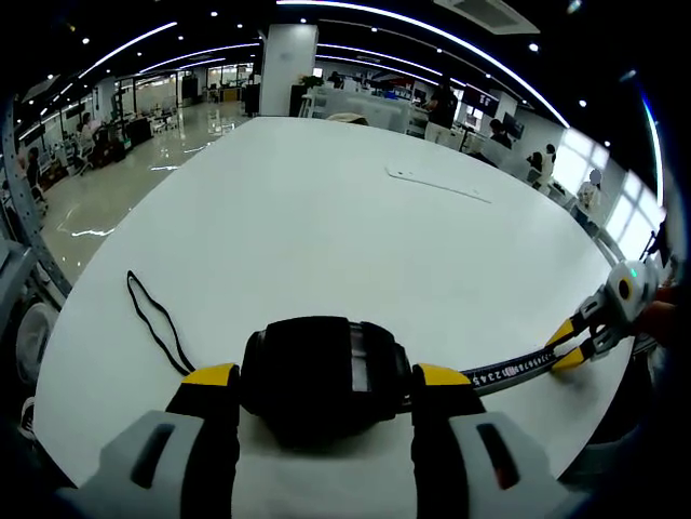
the black tape measure case at pixel (323, 372) observed depth = 73 millimetres
direct distance pixel (406, 196)–the black tape measure case at pixel (323, 372) = 370 millimetres
farthest of pixel (406, 196) and pixel (290, 93) = Pixel (290, 93)
farther from lens, pixel (392, 331) or pixel (435, 300) = Pixel (435, 300)
pixel (325, 308) z-depth = 194 millimetres
farther from viewpoint pixel (347, 109) vs pixel (164, 375) = Pixel (347, 109)
